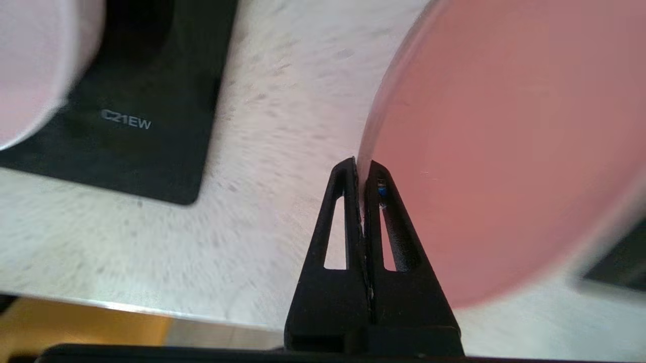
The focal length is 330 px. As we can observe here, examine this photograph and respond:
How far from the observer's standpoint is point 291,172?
0.667ft

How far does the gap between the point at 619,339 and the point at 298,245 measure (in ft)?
1.216

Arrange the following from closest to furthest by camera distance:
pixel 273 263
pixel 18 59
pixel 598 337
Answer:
pixel 18 59 < pixel 273 263 < pixel 598 337

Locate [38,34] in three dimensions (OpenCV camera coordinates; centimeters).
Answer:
(-12.9, -6.7, 14.7)

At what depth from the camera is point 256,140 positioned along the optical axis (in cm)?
19.0

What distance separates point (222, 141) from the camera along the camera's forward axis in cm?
18.8

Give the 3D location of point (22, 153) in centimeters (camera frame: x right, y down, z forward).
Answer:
(-16.3, -1.7, 17.6)

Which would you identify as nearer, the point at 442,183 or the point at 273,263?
the point at 442,183

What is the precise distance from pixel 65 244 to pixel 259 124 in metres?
0.151

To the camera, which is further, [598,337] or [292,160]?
[598,337]

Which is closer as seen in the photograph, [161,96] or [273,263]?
[161,96]

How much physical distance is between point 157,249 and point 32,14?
14.1 cm

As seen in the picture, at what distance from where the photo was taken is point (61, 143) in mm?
174

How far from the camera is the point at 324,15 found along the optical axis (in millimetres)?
161

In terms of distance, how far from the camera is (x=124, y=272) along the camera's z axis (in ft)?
0.731

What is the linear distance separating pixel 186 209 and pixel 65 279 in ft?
0.337

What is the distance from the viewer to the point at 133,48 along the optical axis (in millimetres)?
156

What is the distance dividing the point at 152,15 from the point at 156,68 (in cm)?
2.3

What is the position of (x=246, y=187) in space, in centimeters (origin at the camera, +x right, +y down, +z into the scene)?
(-4.9, 0.2, 20.5)

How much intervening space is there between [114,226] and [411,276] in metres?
0.200

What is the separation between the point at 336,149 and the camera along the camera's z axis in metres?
0.199

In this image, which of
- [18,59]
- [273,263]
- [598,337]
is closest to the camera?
[18,59]

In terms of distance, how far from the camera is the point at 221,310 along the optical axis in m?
0.250
